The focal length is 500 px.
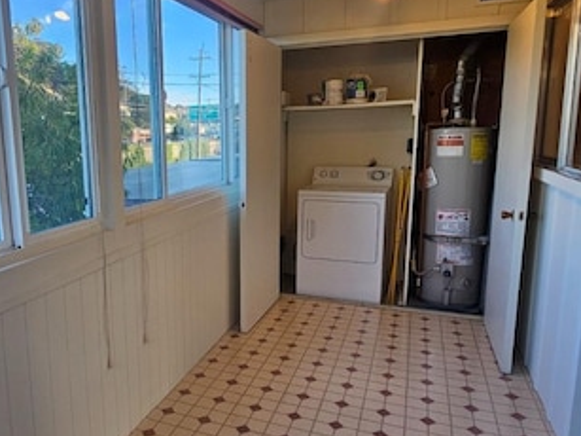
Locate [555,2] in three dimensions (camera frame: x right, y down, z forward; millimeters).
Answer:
(1354, -1136, 3031)

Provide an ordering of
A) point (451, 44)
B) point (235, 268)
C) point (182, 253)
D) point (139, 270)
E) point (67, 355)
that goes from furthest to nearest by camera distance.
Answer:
point (451, 44), point (235, 268), point (182, 253), point (139, 270), point (67, 355)

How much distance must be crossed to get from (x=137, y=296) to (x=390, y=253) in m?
2.58

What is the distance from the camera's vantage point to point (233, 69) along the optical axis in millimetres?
3335

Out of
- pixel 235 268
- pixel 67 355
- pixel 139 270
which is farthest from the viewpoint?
pixel 235 268

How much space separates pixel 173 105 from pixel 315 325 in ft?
5.93

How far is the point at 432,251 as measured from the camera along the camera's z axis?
3.94m

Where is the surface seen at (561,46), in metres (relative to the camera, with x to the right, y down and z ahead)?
(1.36, -0.89, 2.98)

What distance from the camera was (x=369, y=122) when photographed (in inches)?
170

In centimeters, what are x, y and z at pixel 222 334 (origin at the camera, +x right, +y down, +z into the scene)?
(-47, 77, 326)

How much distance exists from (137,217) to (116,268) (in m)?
0.28

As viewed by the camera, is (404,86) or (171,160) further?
(404,86)

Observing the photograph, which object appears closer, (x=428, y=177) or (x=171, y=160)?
(x=171, y=160)

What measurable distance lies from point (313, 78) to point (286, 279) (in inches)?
68.6

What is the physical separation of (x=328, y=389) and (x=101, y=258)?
1.43 meters

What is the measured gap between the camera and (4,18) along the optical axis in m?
1.39

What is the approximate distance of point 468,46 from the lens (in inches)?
158

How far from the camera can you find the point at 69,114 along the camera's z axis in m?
1.76

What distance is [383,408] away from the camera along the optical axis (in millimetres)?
2533

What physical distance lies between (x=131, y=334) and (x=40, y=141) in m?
0.96

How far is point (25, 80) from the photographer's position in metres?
1.52

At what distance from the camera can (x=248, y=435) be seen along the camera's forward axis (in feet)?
7.29

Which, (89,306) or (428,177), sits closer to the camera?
(89,306)
